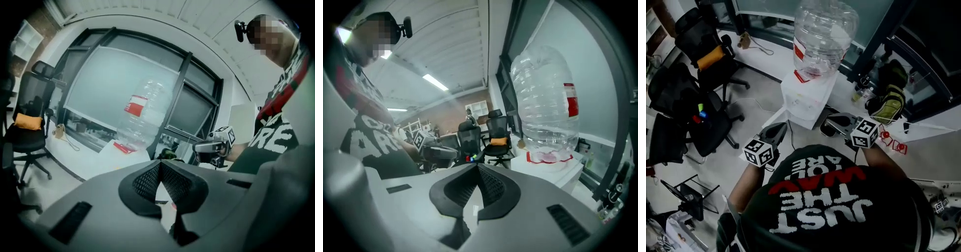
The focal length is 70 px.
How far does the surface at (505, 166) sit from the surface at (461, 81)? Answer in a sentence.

The 3D distance between the surface at (461, 81) and the surface at (505, 166) comes to 3.27 metres.

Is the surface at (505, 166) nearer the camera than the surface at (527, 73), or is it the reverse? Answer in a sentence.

Out of the surface at (505, 166) and the surface at (527, 73), closest to the camera is the surface at (527, 73).

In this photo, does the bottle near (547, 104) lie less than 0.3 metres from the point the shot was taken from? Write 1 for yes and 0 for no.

1

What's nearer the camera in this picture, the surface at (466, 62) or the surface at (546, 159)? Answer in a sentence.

Of the surface at (466, 62) and the surface at (546, 159), the shallower in depth is the surface at (546, 159).

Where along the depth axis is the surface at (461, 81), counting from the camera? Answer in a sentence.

The estimated depth of the surface at (461, 81) from the camera is 2.78 metres.

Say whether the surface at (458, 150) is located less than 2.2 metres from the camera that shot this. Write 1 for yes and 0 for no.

1

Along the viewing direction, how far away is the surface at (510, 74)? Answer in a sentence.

The camera sees the surface at (510, 74) at a depth of 1.49 metres.

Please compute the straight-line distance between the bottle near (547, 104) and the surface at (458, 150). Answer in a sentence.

Taking depth into account, the bottle near (547, 104) and the surface at (458, 150) are 1.51 metres apart.

